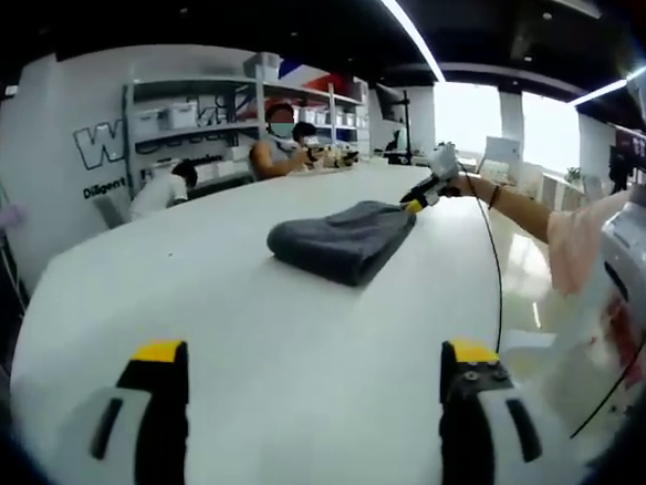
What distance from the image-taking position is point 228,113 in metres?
2.620

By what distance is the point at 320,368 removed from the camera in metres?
0.201

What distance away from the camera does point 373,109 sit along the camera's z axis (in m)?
5.014

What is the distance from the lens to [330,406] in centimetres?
16.1

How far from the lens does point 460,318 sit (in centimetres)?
23.8

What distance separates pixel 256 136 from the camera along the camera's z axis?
302.5 centimetres

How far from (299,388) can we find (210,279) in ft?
0.811

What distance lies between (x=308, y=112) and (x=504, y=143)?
14.302ft

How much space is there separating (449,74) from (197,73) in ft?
17.253

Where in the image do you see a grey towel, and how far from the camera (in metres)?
(342, 240), 0.365 metres

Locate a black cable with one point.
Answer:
(500, 284)

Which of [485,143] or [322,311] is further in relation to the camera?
[485,143]

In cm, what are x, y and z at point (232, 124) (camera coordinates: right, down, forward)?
(-95.4, -123.8, 209.4)

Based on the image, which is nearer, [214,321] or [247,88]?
[214,321]

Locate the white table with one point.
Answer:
[197, 295]

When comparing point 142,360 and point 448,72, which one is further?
point 448,72

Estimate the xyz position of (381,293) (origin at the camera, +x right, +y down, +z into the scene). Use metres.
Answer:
(0.079, 0.070, 0.304)

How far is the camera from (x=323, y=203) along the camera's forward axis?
0.737 metres

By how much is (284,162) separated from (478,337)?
1.461 metres

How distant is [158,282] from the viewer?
1.107ft
